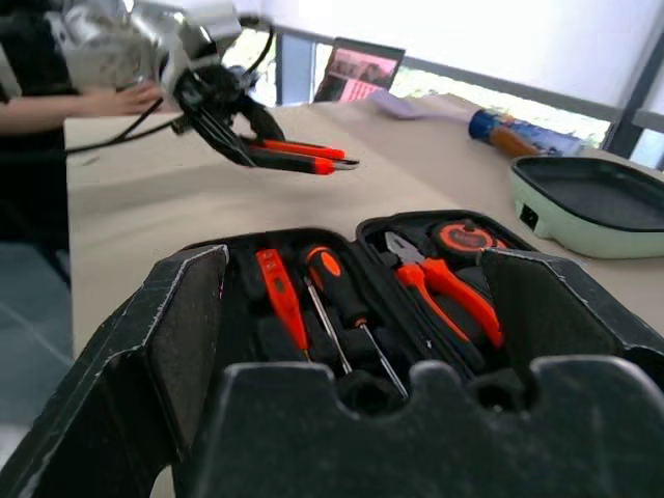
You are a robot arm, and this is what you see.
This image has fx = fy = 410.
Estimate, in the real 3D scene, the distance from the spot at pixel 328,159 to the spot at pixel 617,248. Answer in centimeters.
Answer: 28.0cm.
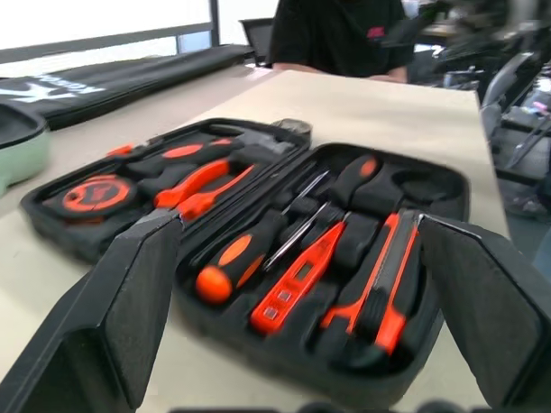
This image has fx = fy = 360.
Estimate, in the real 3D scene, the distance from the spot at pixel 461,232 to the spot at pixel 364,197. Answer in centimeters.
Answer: 20.0cm.
